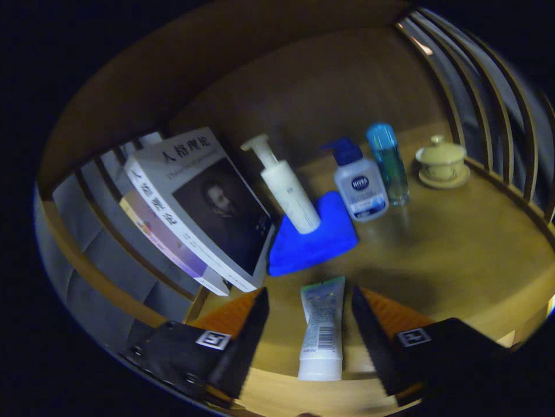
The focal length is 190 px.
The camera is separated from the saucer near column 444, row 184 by 19.2 cm.
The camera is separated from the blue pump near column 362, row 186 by 21.5 cm.
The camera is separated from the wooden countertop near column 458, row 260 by 12.0 cm.
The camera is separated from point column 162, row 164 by 19.1 cm.
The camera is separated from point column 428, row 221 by 18.5 cm.
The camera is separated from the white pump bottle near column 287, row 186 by 25.1 cm.
